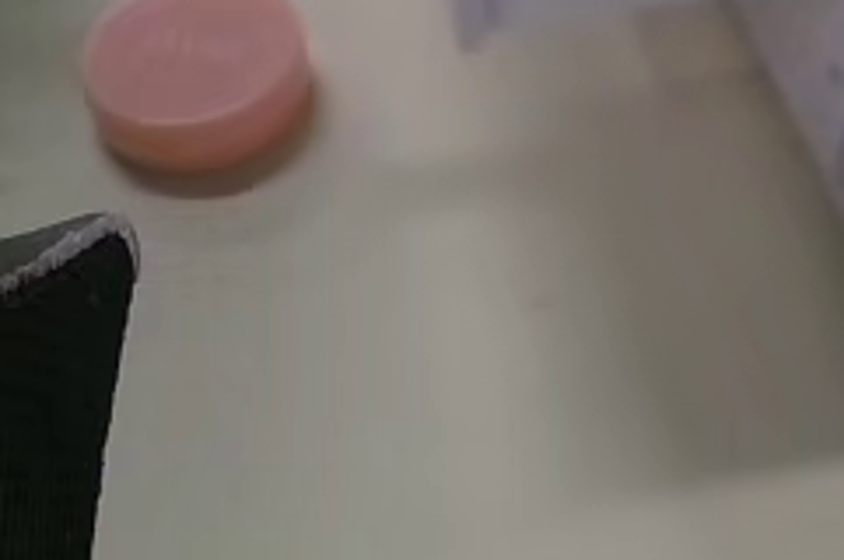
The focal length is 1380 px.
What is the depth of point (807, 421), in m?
0.286
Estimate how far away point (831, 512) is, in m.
0.271
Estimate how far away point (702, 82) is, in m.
0.353
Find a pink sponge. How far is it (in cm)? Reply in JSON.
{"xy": [201, 68], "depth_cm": 34.9}
